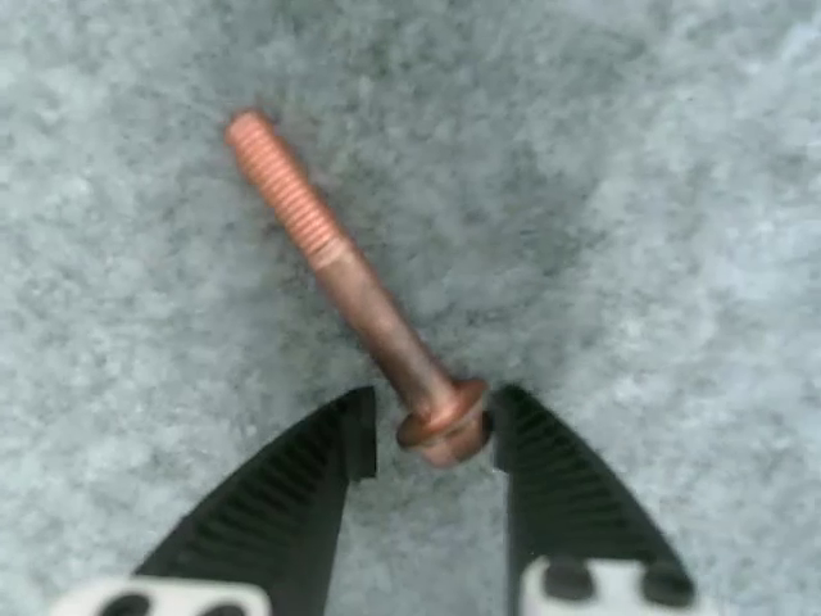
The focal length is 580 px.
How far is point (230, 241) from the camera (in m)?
0.12
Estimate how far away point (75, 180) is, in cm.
11.1
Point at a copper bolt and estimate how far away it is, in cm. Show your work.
Location: (341, 276)
Edge pixels: (283, 140), (468, 457)
Apparent size = sqrt((468 - 283)**2 + (457 - 140)**2) = 367 px
Real size ~ 6.9 cm
Distance = focal length * real size / apparent size = 580 * 6.9 / 367 = 10.9 cm
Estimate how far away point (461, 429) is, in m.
0.11
